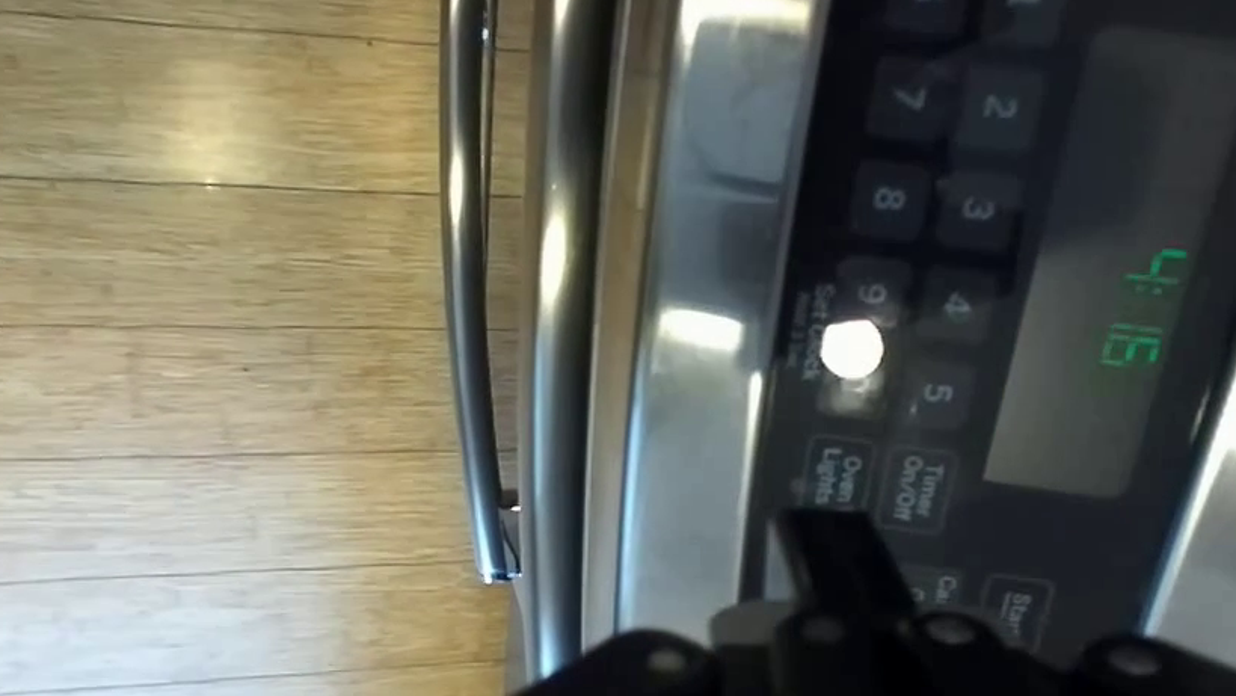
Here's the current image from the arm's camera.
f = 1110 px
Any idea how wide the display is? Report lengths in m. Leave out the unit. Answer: 0.032
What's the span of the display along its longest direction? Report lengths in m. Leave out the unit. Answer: 0.091
